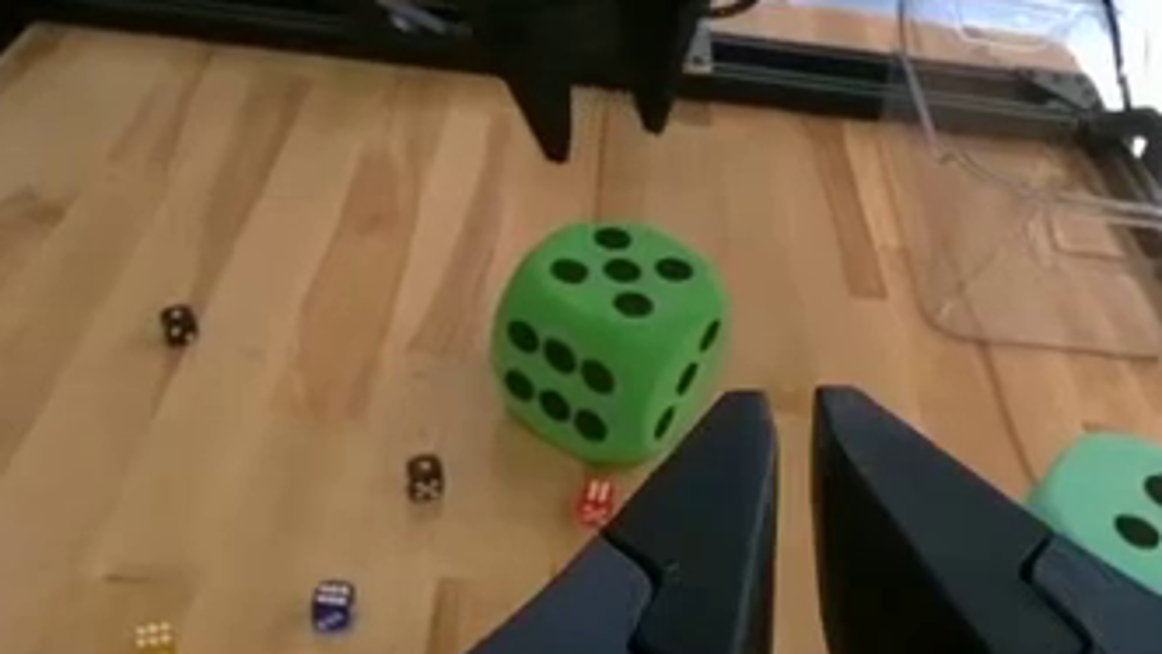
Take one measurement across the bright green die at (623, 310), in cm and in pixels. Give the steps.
Actual span: about 10.3 cm
Edge pixels: (556, 445), (661, 235)
Span in pixels = sqrt((661 - 556)^2 + (445 - 235)^2) = 235 px
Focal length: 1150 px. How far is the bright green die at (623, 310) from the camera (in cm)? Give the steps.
Depth = focal length * actual span / span in pixels = 1150 * 10.3 / 235 = 50.4 cm
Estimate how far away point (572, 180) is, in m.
0.69
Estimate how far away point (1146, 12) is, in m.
3.46
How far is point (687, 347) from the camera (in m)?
0.49
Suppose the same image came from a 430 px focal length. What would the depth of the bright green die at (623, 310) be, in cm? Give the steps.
Depth = focal length * actual span / span in pixels = 430 * 10.3 / 235 = 18.8 cm
